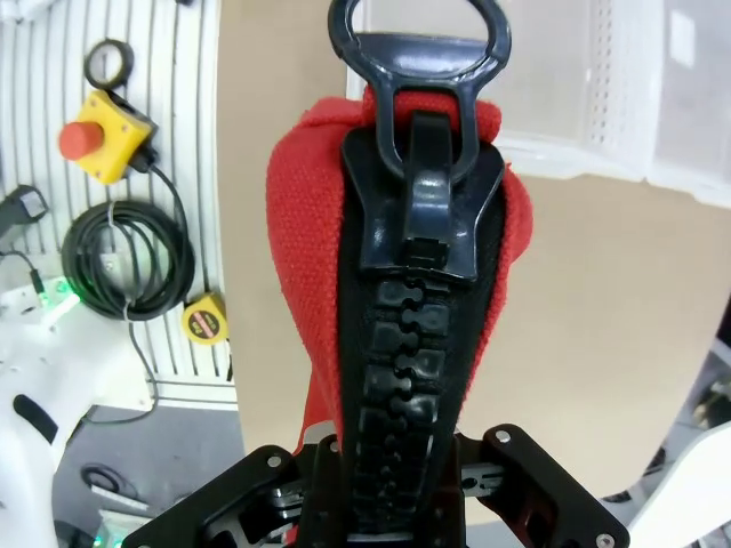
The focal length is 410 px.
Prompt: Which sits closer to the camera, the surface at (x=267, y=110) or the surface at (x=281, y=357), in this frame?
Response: The surface at (x=267, y=110).

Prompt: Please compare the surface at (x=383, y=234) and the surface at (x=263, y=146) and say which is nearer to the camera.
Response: The surface at (x=383, y=234).

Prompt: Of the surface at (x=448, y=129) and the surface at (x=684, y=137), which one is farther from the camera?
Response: The surface at (x=684, y=137).

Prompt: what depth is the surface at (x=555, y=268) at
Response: About 352 millimeters.

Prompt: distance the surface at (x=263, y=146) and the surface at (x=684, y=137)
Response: About 390 millimeters.

